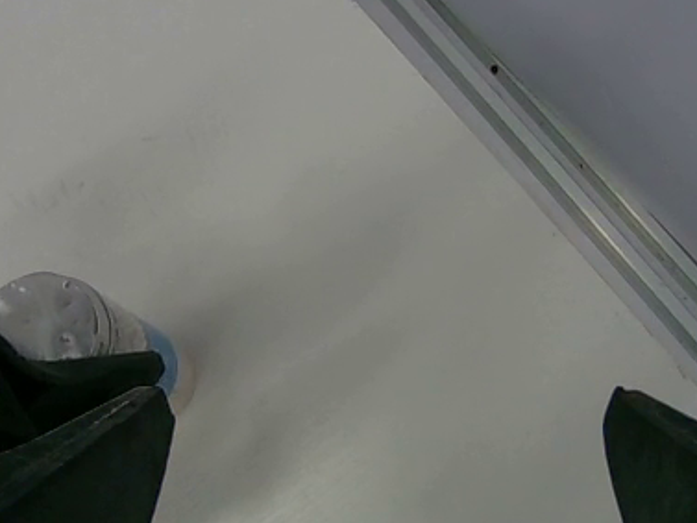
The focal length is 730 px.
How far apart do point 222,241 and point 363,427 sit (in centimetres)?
15.3

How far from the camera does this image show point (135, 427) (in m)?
0.131

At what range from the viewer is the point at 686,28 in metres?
0.380

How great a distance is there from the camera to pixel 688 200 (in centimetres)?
46.6

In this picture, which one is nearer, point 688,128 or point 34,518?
point 34,518

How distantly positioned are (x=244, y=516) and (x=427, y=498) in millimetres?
109

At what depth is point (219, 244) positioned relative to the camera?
485 mm

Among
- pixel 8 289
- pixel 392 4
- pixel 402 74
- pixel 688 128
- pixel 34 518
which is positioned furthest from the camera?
pixel 392 4

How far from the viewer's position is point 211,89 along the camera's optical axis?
20.56 inches

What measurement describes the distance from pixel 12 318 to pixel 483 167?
0.995ft

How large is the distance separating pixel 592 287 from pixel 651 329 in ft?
0.151

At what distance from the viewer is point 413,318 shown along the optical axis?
45.9cm

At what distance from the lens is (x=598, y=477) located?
0.419 metres

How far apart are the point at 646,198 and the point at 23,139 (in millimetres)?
439

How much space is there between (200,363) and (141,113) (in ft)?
0.606

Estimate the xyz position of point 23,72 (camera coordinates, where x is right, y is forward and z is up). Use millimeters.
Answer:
(-233, 539, 135)

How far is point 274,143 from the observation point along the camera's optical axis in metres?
0.505

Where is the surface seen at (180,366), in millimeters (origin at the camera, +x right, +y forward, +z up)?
(-100, 435, -63)

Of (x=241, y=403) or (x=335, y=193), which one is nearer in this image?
(x=241, y=403)

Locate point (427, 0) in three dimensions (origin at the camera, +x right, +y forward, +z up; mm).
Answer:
(62, 570, 200)

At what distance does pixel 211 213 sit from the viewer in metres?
0.492

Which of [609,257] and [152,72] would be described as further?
[152,72]

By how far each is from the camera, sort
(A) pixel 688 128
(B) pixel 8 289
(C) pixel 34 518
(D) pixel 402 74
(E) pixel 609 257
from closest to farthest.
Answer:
(C) pixel 34 518 < (B) pixel 8 289 < (A) pixel 688 128 < (E) pixel 609 257 < (D) pixel 402 74
